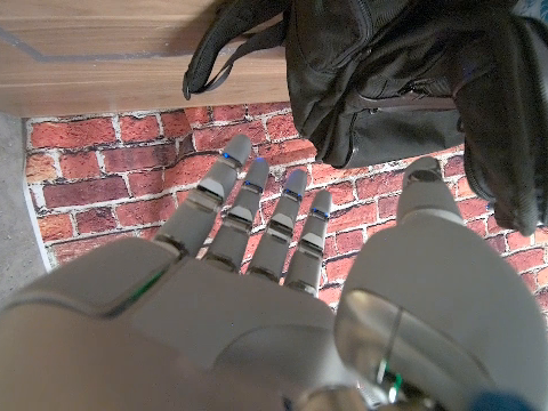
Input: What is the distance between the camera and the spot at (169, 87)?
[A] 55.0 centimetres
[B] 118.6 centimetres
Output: [A]
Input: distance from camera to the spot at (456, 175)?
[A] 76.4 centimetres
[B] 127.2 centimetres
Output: [A]
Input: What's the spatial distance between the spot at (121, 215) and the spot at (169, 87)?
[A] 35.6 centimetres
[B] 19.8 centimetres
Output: [A]
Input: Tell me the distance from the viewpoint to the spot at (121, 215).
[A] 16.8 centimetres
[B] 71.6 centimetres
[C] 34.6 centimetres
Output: [B]
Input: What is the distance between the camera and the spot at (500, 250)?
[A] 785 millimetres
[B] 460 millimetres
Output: [A]
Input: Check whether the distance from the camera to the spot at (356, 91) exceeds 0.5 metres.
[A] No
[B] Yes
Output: [A]
